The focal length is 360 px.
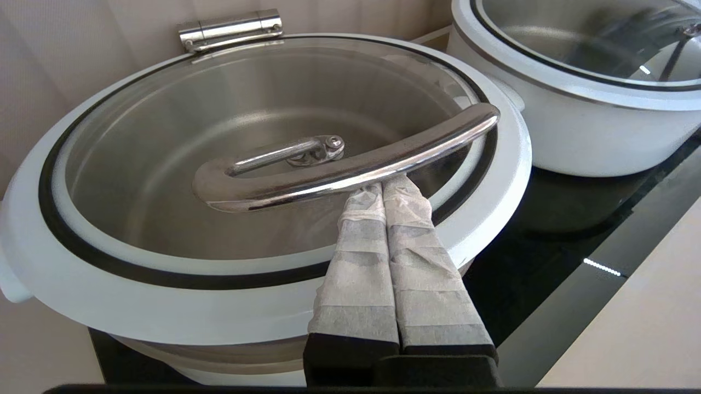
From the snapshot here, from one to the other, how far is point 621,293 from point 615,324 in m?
0.040

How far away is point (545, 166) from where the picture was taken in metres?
0.429

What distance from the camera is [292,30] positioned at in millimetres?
475

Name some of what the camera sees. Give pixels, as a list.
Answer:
- handle (350, 172)
- pot (241, 377)
- lid (164, 164)

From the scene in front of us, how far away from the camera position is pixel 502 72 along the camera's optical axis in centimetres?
37.8

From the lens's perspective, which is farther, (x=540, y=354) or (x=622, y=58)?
(x=622, y=58)

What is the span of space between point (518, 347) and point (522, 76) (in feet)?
0.854

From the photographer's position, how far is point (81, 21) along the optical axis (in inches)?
13.69

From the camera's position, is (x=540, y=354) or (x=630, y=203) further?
(x=630, y=203)

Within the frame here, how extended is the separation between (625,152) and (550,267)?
16.1 centimetres

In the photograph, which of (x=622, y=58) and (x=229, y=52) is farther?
(x=622, y=58)

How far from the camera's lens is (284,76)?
14.66 inches

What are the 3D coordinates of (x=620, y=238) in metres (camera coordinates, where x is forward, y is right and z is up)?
(0.405, 0.306, -0.041)

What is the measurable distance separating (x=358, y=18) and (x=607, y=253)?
0.444 meters

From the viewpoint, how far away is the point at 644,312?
0.357 meters

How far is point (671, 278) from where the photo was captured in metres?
0.382

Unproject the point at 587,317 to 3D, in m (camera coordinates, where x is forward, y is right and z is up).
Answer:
(0.344, 0.227, -0.111)

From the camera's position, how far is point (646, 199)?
445 millimetres
